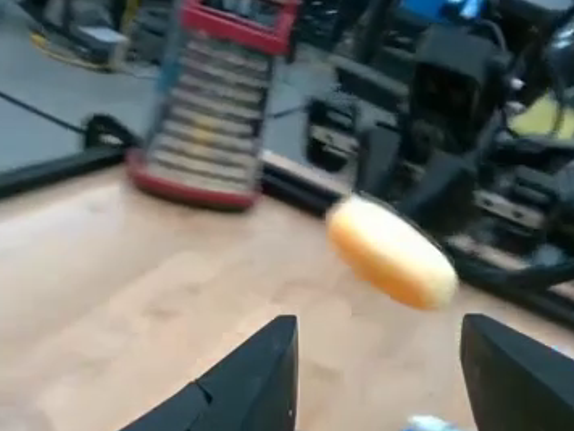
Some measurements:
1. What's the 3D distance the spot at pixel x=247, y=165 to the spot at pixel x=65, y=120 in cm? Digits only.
280.1
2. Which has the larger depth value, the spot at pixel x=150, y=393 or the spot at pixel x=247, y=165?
spot at pixel x=247, y=165
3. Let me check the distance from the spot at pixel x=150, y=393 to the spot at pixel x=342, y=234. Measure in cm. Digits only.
17.4
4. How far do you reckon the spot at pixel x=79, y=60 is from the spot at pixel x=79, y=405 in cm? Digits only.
436.4
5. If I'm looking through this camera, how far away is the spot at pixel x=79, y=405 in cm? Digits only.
32.4
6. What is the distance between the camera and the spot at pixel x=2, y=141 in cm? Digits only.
265.3
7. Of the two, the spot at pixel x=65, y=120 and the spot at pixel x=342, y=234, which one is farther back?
spot at pixel x=65, y=120
